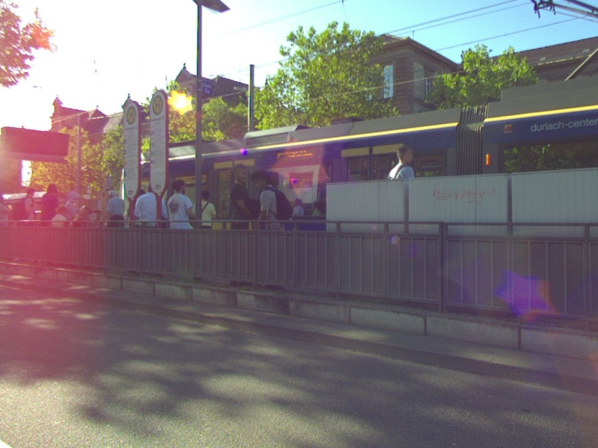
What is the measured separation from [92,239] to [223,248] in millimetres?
3865

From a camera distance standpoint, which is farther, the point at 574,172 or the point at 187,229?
the point at 187,229

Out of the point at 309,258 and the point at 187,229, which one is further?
the point at 187,229

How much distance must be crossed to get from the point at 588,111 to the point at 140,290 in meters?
7.70

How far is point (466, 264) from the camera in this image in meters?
5.20

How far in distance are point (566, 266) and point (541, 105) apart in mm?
4716

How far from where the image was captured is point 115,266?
981 centimetres

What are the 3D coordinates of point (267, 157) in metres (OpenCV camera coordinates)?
(-0.71, -1.54, 12.48)

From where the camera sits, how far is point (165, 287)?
845 cm

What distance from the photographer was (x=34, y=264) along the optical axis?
12090mm

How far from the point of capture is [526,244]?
4836 millimetres

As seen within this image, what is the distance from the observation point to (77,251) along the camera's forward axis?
10.8m

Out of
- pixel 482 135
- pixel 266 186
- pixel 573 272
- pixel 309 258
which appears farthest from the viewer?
pixel 482 135

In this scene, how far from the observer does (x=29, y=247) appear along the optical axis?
12242 millimetres

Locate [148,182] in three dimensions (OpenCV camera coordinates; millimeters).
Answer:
(-2576, -714, 9301)

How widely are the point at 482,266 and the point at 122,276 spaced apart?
6.71 metres

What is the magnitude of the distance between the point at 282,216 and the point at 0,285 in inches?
295

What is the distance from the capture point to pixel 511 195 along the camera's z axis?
5.03 m

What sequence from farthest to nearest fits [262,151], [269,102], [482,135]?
[269,102] > [262,151] > [482,135]

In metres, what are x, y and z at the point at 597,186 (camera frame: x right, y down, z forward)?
(2.69, -0.33, 4.48)

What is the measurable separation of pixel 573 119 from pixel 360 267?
14.8 ft

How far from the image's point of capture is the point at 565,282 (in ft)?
15.1

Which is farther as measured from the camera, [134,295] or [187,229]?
[187,229]
